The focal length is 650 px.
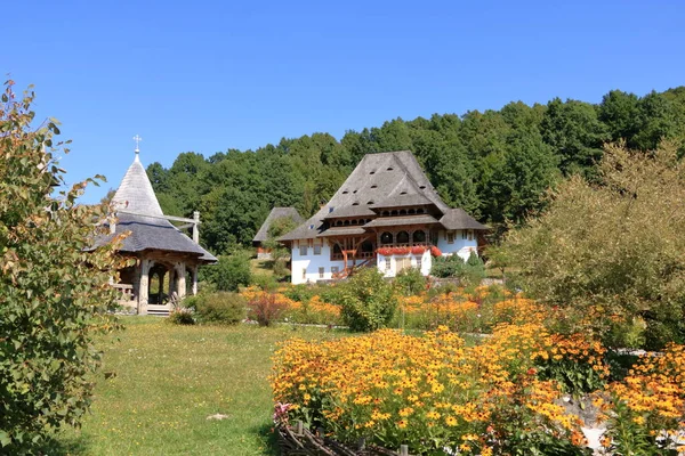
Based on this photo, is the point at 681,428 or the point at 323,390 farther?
the point at 323,390

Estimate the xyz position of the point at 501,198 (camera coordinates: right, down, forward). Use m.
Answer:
(13.86, -2.53, 56.34)

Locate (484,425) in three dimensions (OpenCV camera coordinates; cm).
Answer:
(130, 182, 593)

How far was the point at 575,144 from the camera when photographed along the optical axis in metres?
62.2

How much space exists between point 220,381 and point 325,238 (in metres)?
36.0

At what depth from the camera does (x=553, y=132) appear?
63938 mm

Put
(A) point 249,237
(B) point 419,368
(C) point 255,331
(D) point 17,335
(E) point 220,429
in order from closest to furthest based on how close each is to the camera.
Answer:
(D) point 17,335 < (B) point 419,368 < (E) point 220,429 < (C) point 255,331 < (A) point 249,237

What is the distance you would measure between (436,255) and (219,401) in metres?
34.3

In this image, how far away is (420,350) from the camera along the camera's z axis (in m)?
7.39

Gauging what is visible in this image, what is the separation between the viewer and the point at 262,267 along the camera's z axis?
59531 mm

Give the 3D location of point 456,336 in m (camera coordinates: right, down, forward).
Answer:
(1.35, 1.30, 7.71)

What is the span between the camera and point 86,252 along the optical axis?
5.67m

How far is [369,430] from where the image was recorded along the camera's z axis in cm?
660

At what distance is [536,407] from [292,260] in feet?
146

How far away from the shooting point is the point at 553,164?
56438 mm

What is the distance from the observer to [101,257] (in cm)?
581

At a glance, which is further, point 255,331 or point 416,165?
point 416,165

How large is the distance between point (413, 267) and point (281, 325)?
784 inches

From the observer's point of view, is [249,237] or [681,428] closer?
[681,428]

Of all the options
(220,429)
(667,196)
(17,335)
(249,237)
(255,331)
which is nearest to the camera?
(17,335)

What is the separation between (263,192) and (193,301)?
2075 inches

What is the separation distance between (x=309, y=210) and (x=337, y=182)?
16.4 ft

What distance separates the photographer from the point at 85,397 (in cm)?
589
